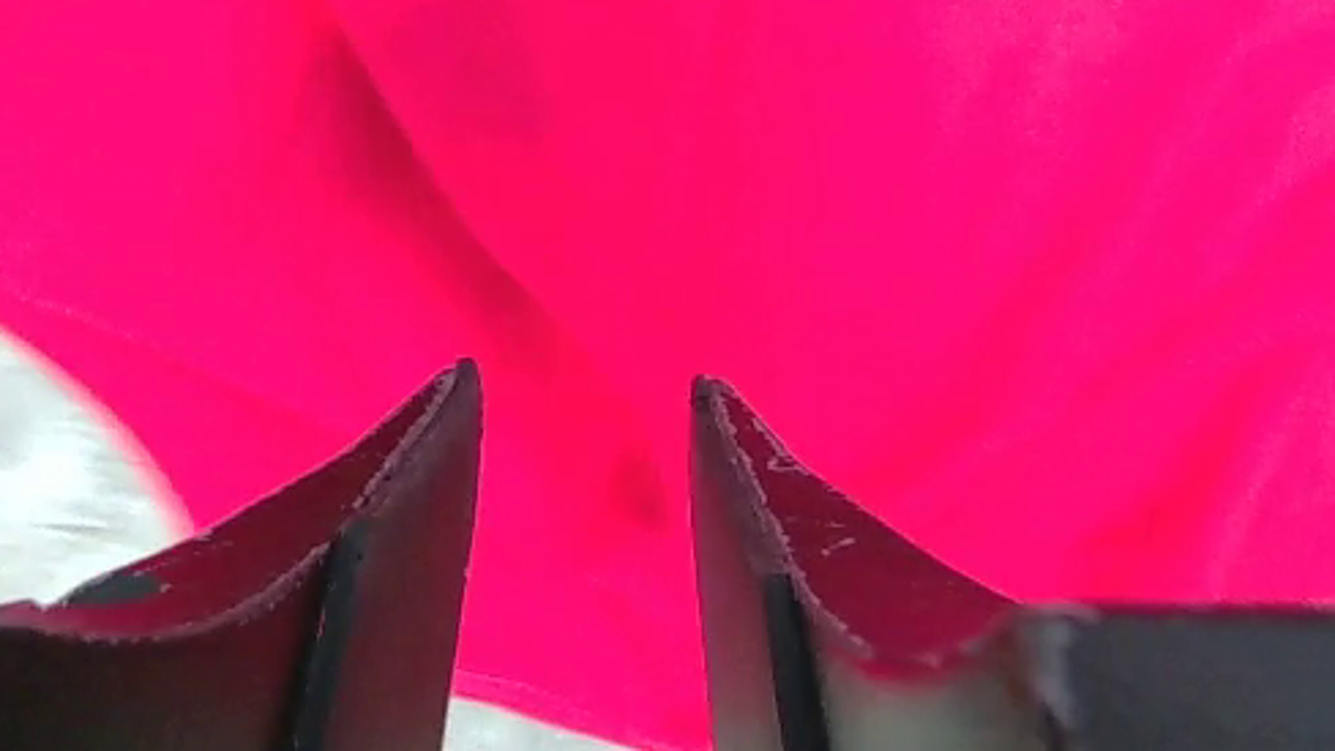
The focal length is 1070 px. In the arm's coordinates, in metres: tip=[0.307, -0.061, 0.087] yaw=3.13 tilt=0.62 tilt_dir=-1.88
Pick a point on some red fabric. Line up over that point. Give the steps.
Red fabric: at (948, 31)
Spot straight below the gripper: (526, 253)
Gap right in the image ≈ 0.090 m
Gap up in the image ≈ 0.044 m
Image right, in the arm's axes = (cos(yaw), sin(yaw)) = (cos(3.13), sin(3.13)) = (-1.000, 0.012)
Image up, in the arm's axes = (-sin(yaw), cos(yaw)) = (-0.012, -1.000)
Move = gap right · image right + gap up · image up = 0.090 · (-1.000, 0.012) + 0.044 · (-0.012, -1.000) = (-0.091, -0.043) m
Goal = tip + move = (0.307, -0.061) + (-0.091, -0.043) = (0.216, -0.104) m
Length of the move = √((-0.091)² + (-0.043)²) = 0.101 m
Lined up to begin with (within 0.02 m)? 0.101 ≥ 0.02, so no
